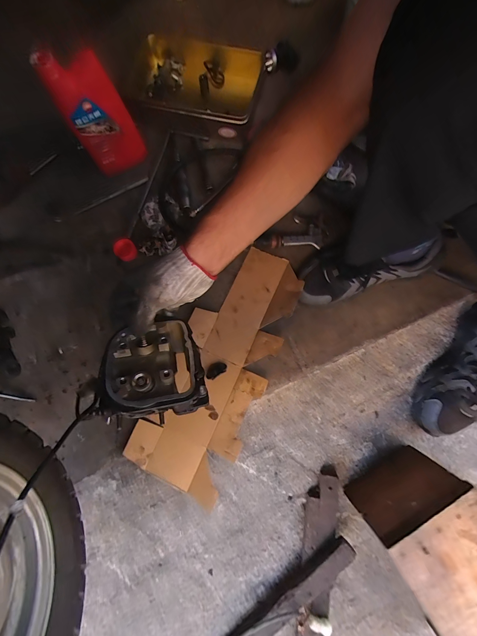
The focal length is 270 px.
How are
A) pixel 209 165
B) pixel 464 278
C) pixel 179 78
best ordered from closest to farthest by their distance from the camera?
pixel 464 278 < pixel 209 165 < pixel 179 78

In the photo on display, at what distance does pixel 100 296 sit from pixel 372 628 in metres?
0.85

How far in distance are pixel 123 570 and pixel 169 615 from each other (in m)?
0.12

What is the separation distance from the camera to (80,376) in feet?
1.84

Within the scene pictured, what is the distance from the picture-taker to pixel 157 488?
1.714 feet

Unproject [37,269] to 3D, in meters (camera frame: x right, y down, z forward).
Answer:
(-0.442, -0.107, 0.594)

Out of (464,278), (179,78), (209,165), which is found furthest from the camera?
(179,78)

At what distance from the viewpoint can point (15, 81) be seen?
48.5 cm

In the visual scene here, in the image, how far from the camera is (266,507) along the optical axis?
1.718 feet

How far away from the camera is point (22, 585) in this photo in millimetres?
340

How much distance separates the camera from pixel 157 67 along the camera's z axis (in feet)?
2.50

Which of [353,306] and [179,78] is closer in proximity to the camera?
[353,306]

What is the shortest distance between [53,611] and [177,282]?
46.0 cm

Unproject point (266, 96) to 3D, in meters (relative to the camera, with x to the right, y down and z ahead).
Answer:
(0.077, -0.605, 0.738)

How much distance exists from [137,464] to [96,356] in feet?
0.76

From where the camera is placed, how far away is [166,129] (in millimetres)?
699

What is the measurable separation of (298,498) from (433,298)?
49.2cm

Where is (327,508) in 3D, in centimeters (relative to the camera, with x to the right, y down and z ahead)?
(16.5, 35.4, 50.1)

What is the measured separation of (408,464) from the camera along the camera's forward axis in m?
0.49

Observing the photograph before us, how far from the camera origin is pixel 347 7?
0.65 m

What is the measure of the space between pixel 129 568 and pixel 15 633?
0.736ft

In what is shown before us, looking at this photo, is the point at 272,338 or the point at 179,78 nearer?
the point at 272,338
